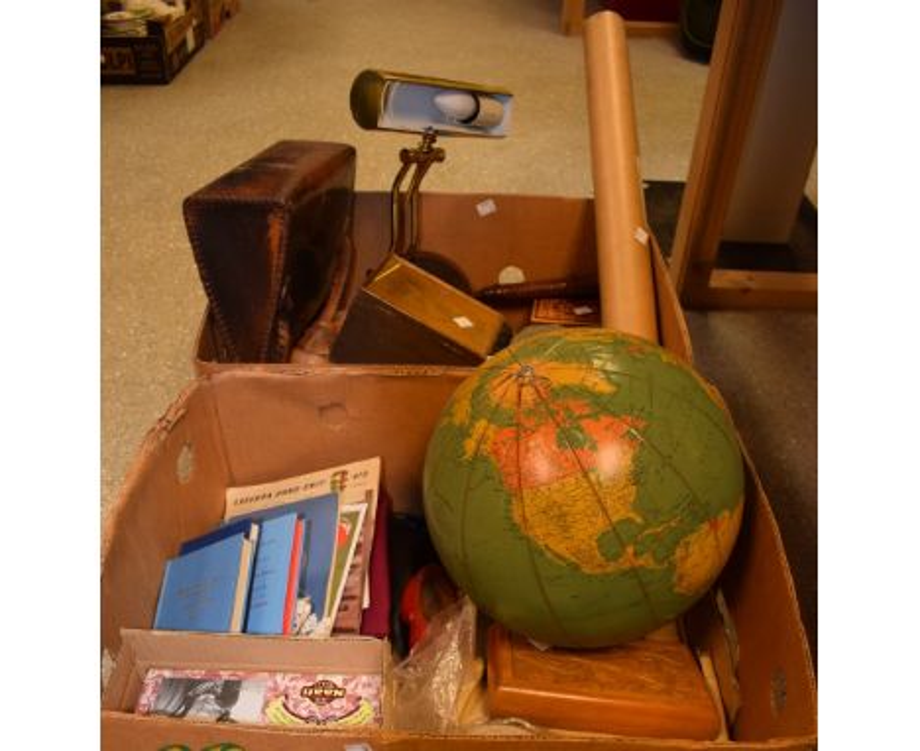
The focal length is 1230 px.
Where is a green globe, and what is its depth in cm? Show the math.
Pixel: (584, 486)
Edges: (427, 466), (742, 510)
Span in pixels = √((742 − 427)² + (510 − 466)²) = 318 px
Actual span ≈ 29.2 cm
Depth = focal length × actual span ÷ span in pixels = 1230 × 29.2 ÷ 318 = 112.9 cm
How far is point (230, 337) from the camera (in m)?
1.51
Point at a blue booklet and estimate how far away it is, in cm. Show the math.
Pixel: (311, 545)
Edges: (305, 500), (323, 616)
Span in pixels = √((323 − 305)² + (616 − 500)²) = 117 px
Actual span ≈ 12.9 cm
Depth = focal length × actual span ÷ span in pixels = 1230 × 12.9 ÷ 117 = 135.6 cm
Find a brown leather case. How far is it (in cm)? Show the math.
Pixel: (602, 687)
Edges: (488, 673), (714, 704)
Span in pixels = √((714 − 488)² + (704 − 673)²) = 228 px
Actual span ≈ 22.1 cm
Depth = focal length × actual span ÷ span in pixels = 1230 × 22.1 ÷ 228 = 119.2 cm
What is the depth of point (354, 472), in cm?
145.5
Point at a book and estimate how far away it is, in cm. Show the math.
Pixel: (262, 696)
Edges: (140, 693), (380, 700)
Span in pixels = √((380 − 140)² + (700 − 693)²) = 240 px
Actual span ≈ 22.9 cm
Depth = focal length × actual span ÷ span in pixels = 1230 × 22.9 ÷ 240 = 117.4 cm
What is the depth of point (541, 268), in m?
1.89
